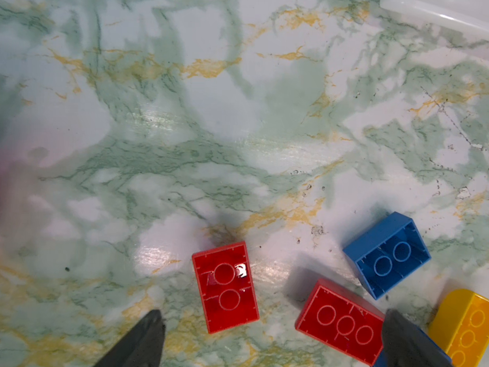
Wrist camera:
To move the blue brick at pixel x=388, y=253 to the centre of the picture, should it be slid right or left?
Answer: left
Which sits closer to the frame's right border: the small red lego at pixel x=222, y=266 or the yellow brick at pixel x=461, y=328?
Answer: the yellow brick
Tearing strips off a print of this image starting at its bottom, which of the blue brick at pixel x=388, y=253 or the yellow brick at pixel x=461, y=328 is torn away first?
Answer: the yellow brick
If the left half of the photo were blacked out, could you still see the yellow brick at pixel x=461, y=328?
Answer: yes
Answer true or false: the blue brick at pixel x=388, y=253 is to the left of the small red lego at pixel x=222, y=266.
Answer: false
